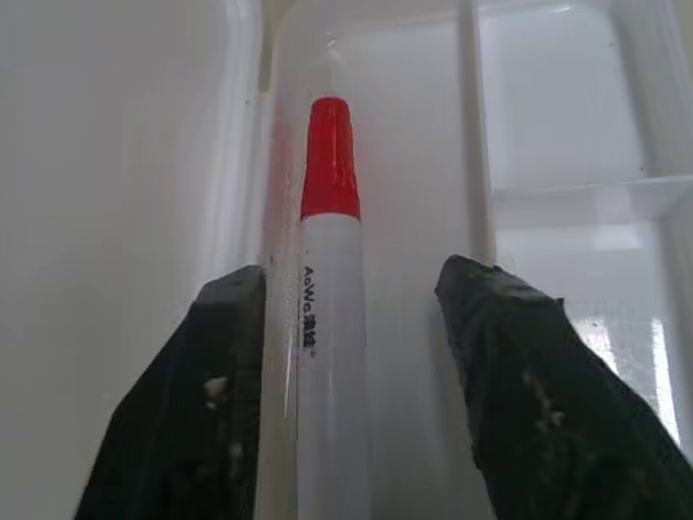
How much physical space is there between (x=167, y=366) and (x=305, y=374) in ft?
0.13

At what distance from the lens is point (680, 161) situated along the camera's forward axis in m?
0.11

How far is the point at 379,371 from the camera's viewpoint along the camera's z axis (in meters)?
0.12

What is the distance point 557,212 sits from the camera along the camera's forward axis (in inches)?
4.58

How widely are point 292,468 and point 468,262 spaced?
0.05 metres

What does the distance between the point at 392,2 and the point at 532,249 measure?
0.07 meters

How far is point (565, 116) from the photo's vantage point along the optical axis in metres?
0.13

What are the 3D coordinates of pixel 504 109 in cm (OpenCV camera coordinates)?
(3.6, -3.4, 13.1)

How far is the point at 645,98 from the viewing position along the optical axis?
4.88 inches

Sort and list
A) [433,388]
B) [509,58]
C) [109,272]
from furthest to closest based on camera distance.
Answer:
[509,58], [433,388], [109,272]

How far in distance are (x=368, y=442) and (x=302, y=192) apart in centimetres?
5.4

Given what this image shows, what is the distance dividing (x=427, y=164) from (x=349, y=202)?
2.2 cm

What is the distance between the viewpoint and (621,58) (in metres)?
0.13

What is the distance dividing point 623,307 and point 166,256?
0.09 meters

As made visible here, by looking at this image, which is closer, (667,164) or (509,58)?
(667,164)

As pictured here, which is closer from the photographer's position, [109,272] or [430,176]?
[109,272]

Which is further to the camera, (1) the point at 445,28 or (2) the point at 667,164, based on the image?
(1) the point at 445,28

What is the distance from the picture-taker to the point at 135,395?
0.224ft

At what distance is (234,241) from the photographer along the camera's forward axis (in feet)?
0.40

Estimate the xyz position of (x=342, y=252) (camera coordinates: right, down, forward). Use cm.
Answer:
(-0.1, -0.2, 11.7)

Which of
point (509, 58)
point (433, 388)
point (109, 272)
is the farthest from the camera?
point (509, 58)

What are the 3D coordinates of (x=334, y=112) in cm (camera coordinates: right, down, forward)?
(-0.3, -3.4, 13.2)

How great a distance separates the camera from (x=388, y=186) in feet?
0.43
